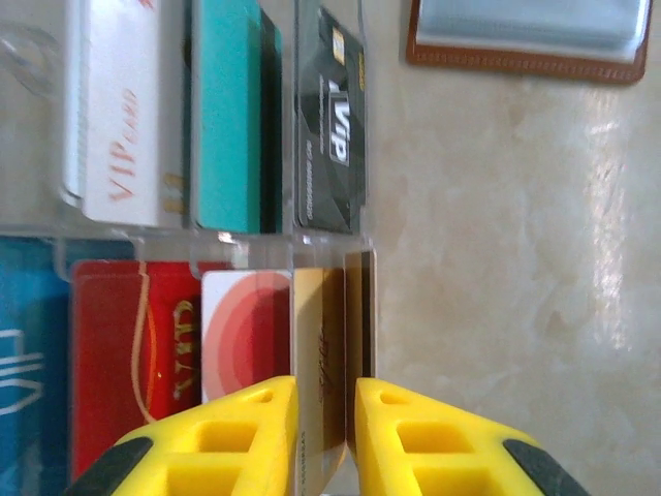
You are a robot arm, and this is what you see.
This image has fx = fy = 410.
Prompt: Next, the distance between the spot at [259, 313] and the spot at [108, 474]. I need it in inches. Answer in JSON.
Response: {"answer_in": 3.3}

Prompt: the spot at [131, 101] or the spot at [259, 313] nearer to camera
Answer in JSON.
Response: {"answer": "spot at [131, 101]"}

Prompt: So how far away from us is the spot at [95, 121] in this picture, in inches? Answer in JSON.
Response: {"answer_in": 4.0}

Prompt: Compare the depth of the spot at [335, 52] and the spot at [108, 474]. Which is farther? Answer in JSON.
Response: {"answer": "spot at [335, 52]"}

Prompt: Determine the distance from the spot at [131, 101] to the spot at [95, 121]. I need it in inches. Answer in JSON.
Response: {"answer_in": 0.5}

Prompt: The spot at [521, 290] vs the spot at [120, 78]: how much deeper into the scene is the first, in inches? Answer in JSON.
Response: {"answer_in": 2.9}

